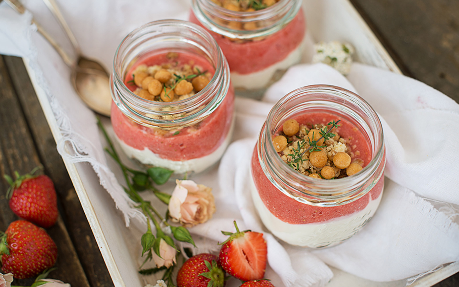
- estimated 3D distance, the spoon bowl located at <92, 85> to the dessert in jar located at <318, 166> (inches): 7.5
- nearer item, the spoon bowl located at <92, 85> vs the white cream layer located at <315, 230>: white cream layer
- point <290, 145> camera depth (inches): 11.9
